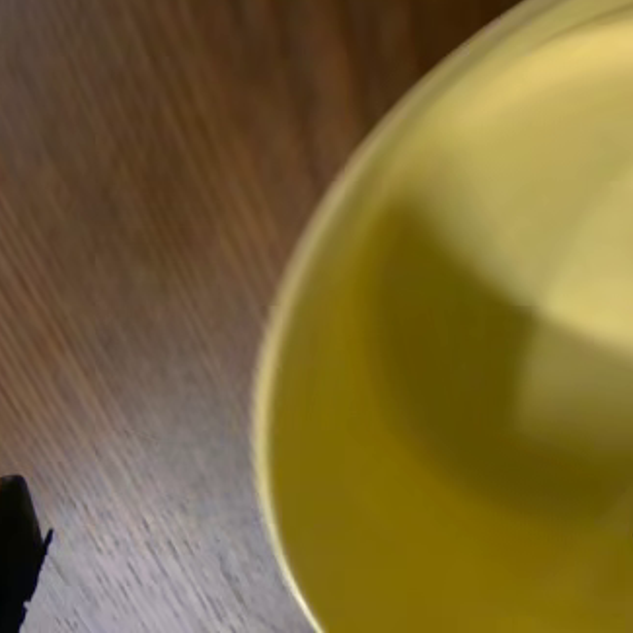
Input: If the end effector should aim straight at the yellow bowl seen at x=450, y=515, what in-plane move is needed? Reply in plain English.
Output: In the wrist camera view, aligning the jaws with the yellow bowl takes a move of 2.1 cm to the right and 2.2 cm down.
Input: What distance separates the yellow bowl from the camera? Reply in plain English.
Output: The estimated depth of the yellow bowl from the camera is 12.3 cm.
